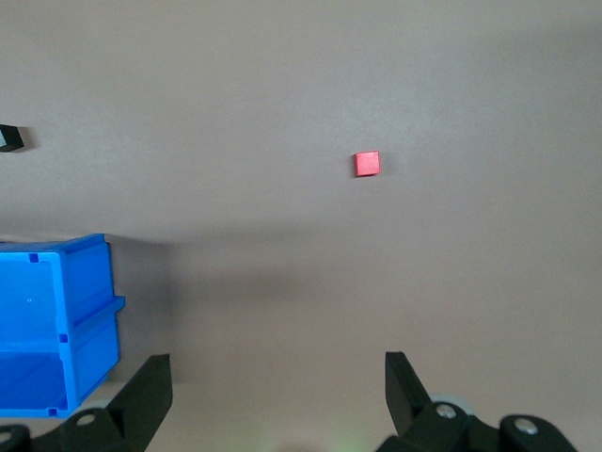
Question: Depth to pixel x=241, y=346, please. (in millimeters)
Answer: 654 mm.

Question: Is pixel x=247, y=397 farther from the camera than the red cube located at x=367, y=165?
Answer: Yes.

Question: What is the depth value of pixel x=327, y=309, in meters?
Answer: 0.636 m.

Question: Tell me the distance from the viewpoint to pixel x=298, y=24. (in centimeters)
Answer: 56.7 cm.

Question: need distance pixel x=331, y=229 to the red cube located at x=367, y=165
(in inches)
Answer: 4.8 in.

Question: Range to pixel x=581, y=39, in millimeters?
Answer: 549 mm.

